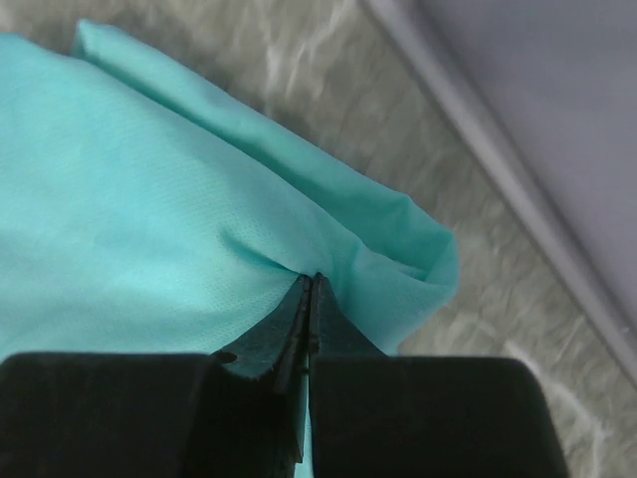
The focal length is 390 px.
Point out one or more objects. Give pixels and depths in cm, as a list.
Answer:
- teal-green t-shirt (148,229): 14.6 cm
- wall (557,80): 15.6 cm

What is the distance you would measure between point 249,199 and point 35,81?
0.084 meters

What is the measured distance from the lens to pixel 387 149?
167mm

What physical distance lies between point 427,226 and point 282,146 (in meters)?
0.065

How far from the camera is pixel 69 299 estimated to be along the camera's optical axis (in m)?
0.156

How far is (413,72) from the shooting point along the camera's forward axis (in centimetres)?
15.9

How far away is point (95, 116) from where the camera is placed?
5.37 inches

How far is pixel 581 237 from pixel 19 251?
0.248 meters

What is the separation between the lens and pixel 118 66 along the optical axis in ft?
0.447

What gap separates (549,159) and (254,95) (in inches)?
5.14

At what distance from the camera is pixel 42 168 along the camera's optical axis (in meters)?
0.143

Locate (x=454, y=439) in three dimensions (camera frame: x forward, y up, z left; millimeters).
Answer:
(29, -15, -10)

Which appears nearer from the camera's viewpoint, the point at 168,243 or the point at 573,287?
the point at 168,243

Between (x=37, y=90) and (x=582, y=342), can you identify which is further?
(x=582, y=342)

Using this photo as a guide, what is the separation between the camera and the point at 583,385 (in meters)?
0.218

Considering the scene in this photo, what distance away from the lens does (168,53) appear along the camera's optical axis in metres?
0.146

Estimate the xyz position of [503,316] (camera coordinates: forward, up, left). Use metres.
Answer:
(0.198, -0.040, -0.090)

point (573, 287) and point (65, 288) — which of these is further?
point (573, 287)
